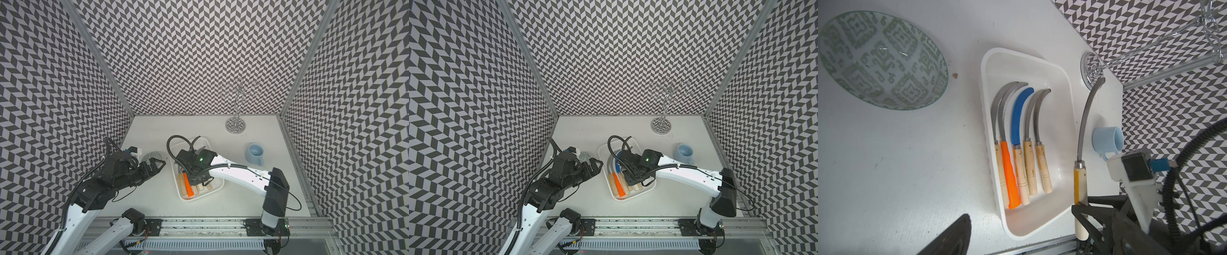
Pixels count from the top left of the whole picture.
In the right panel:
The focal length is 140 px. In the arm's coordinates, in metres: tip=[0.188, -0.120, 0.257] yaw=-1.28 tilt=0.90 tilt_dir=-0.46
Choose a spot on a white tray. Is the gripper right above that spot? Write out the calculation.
White tray: pixel (1056, 123)
Going straight down, the gripper lands at: (952, 177)
Gap right in the picture ≈ 0.277 m
Gap up in the picture ≈ 0.133 m
Picture right, in the arm's axes = (cos(yaw), sin(yaw)) = (cos(-1.28), sin(-1.28)) = (0.287, -0.958)
Picture up, in the arm's axes = (-sin(yaw), cos(yaw)) = (0.958, 0.287)
Move = gap right × picture right + gap up × picture up = 0.277 × (0.287, -0.958) + 0.133 × (0.958, 0.287) = (0.207, -0.227) m
Target = tip + move = (0.188, -0.120) + (0.207, -0.227) = (0.395, -0.347) m
Length of the move = √(0.207² + (-0.227)²) = 0.307 m
Lined up (within 0.02 m)? 0.307 ≥ 0.02, so no
